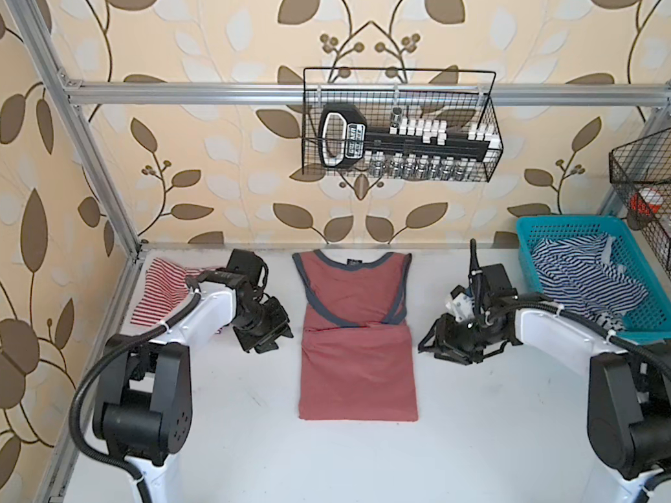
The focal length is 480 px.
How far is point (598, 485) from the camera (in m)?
0.58
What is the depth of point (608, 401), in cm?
51.5
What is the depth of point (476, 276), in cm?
80.7
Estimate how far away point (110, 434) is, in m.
0.53
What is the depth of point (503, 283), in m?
0.80
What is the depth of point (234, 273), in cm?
79.6
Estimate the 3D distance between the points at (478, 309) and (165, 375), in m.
0.52
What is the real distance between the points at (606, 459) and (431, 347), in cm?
38.0
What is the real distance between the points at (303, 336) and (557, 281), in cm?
59.7
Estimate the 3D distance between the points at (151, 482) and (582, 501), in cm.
54.8
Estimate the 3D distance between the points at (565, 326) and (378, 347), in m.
0.45
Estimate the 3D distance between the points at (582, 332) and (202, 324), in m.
0.48
